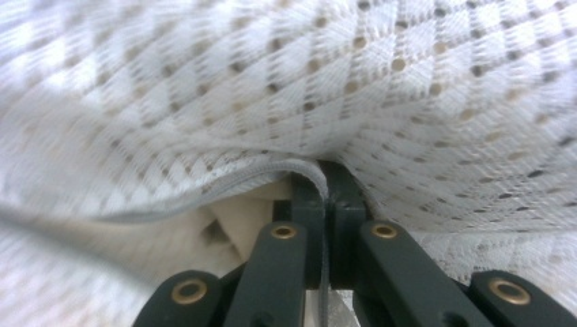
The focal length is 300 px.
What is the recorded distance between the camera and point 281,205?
9.0 cm

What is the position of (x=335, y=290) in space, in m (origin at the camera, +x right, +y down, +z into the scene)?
(0.013, 0.036, 0.084)

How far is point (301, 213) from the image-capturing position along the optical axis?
80 mm

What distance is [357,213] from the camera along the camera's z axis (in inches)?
3.06

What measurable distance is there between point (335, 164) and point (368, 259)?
0.038 m

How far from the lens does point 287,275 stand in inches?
2.24

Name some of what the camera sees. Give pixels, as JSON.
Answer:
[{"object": "grey zipper", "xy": [259, 176]}]

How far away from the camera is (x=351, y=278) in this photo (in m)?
0.081

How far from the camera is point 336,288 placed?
83 mm

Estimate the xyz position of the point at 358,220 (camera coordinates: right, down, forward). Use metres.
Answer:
(0.019, 0.015, 0.078)

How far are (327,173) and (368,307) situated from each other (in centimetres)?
3.9

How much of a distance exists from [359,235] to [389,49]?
4.6 centimetres

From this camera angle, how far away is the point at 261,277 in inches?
2.22

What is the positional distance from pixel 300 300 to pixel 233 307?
0.011 m

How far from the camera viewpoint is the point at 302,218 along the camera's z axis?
3.17 inches
